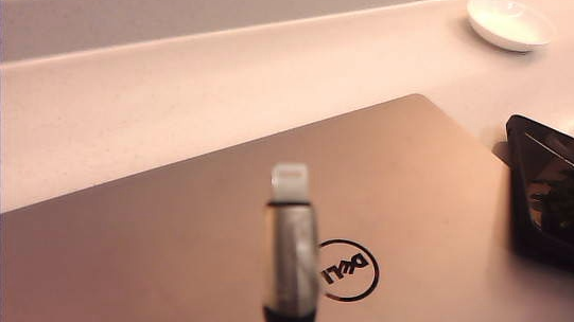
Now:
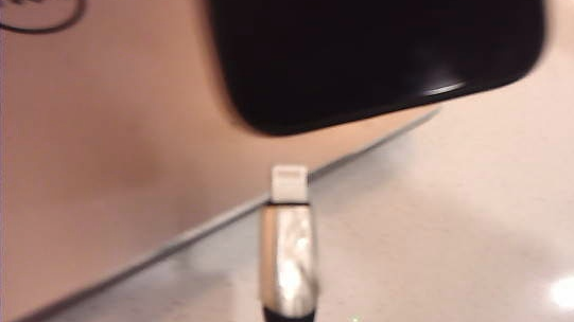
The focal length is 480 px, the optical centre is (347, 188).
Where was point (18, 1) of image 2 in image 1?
[340, 275]
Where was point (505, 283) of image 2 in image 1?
out of view
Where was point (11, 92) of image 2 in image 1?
out of view
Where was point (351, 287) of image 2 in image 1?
out of view
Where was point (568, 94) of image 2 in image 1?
out of view
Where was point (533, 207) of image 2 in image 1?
out of view
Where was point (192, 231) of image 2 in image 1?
out of view
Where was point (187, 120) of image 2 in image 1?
out of view
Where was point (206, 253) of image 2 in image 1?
out of view
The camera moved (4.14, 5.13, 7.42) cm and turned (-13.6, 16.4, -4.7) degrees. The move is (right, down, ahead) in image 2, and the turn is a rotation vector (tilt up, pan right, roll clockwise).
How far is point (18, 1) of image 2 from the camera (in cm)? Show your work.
In image 1: (340, 275)
Lens distortion: small
Corrected for the turn = (340, 275) rotated by (13.6, -16.4, 4.7) degrees = (196, 154)
Parallax in x = 196 − 18 = 178 px
Pixels from centre = 196 − 347 = -151 px
Depth = (focal length × move right − pixels from centre × move ahead) ÷ parallax = (480 × 4.14 − (-151) × 7.42) ÷ 178 = (1987.2 − (-1120.42)) ÷ 178 = 3107.62 ÷ 178 = 17.5 cm
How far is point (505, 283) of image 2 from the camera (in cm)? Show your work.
In image 1: out of view, so can't triangulate
Depth ≈ 24.9 cm
